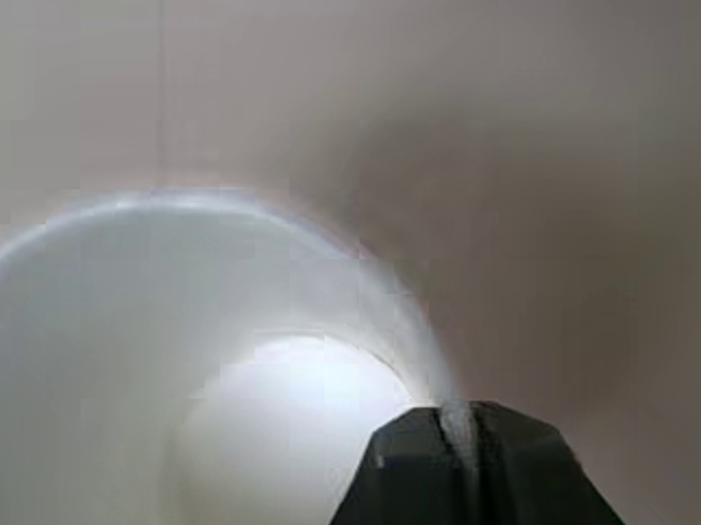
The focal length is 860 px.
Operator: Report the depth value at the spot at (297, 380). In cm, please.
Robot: 15.5 centimeters
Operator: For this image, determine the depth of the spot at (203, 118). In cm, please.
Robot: 27.0 centimeters
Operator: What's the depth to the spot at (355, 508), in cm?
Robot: 7.1 centimeters
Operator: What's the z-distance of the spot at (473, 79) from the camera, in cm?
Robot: 19.9 centimeters
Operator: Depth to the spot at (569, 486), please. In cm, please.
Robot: 7.2 centimeters
